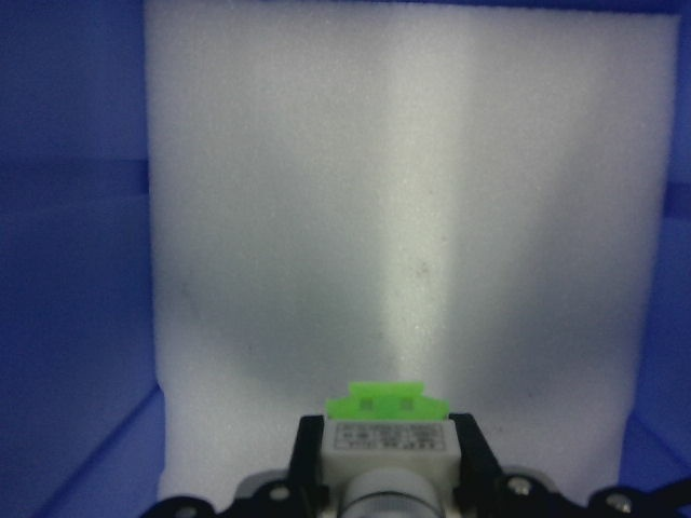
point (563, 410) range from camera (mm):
207
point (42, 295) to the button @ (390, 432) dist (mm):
102
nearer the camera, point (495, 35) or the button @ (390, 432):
button @ (390, 432)
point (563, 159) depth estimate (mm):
189
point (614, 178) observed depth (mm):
191
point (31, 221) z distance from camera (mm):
129
